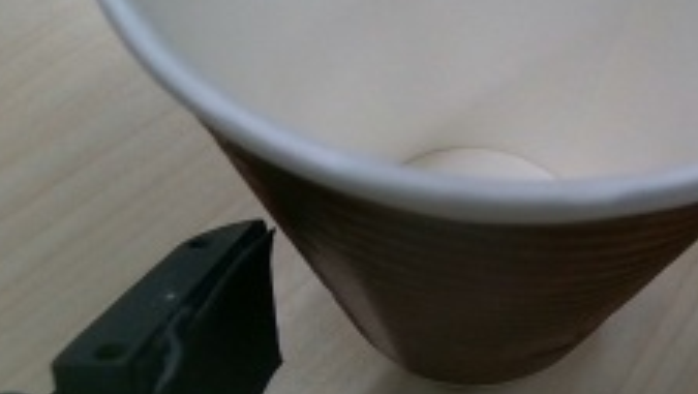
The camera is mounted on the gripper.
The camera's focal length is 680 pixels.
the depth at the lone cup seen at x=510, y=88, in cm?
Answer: 15.2
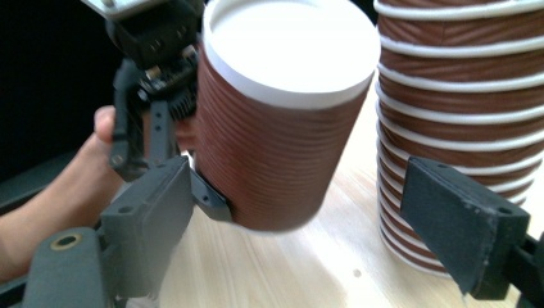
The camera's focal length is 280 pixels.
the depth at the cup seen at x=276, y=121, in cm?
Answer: 9.2
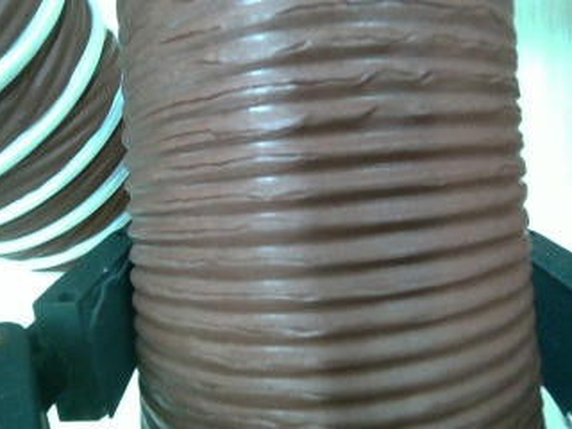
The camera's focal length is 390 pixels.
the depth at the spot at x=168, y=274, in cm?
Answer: 6.4
